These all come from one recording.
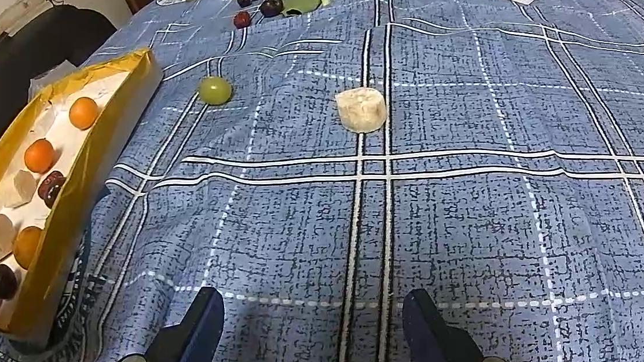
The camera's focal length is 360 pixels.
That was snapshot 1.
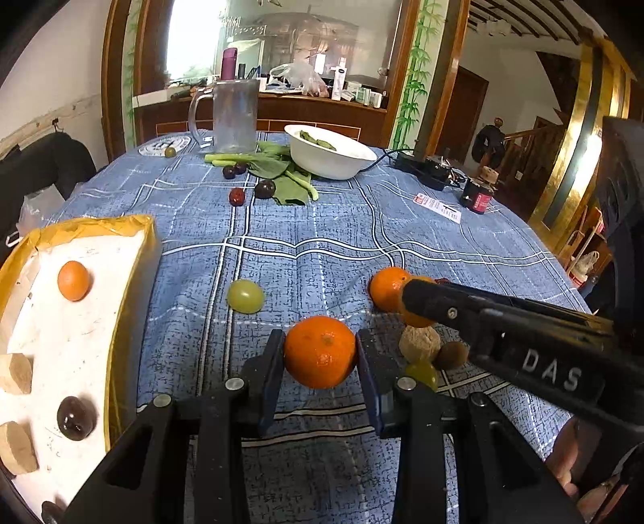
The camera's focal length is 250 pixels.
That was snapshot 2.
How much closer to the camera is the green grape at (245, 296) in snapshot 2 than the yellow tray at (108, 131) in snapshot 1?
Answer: 82mm.
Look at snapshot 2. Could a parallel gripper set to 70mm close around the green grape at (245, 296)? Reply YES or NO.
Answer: YES.
